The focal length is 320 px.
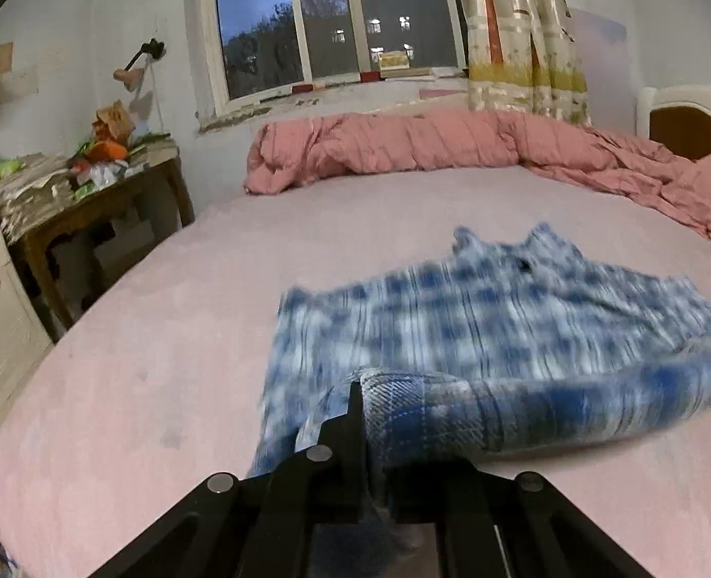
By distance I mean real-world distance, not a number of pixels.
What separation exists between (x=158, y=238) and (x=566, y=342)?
1.71 m

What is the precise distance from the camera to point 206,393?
0.892 feet

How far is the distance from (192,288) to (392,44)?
1.38 m

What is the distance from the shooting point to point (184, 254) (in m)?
0.62

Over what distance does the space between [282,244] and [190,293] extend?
192 millimetres

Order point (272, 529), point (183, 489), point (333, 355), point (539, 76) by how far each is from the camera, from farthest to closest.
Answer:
point (539, 76) > point (333, 355) > point (183, 489) > point (272, 529)

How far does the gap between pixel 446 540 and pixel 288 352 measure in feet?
0.84

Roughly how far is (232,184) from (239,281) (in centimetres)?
111.1

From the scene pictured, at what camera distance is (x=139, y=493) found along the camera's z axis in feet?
0.57

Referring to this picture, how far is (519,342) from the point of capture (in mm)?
253

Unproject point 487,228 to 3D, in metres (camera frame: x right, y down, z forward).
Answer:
(0.234, -0.112, 0.527)

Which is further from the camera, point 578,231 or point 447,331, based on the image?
point 578,231

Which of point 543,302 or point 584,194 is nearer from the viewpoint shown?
point 543,302

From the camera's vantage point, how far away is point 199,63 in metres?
1.14

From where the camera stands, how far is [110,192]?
897mm

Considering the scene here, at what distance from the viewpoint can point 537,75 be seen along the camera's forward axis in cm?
88.9

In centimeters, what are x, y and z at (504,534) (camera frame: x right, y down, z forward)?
(3.7, 6.1, 5.5)

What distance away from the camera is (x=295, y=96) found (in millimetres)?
1182

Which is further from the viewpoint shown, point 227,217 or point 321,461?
point 227,217

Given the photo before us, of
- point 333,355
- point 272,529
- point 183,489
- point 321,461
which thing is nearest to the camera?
point 272,529

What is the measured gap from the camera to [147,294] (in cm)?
49.0

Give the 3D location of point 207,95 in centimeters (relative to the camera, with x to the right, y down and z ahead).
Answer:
(-74.3, -97.7, 125.2)

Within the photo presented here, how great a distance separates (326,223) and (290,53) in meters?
1.17
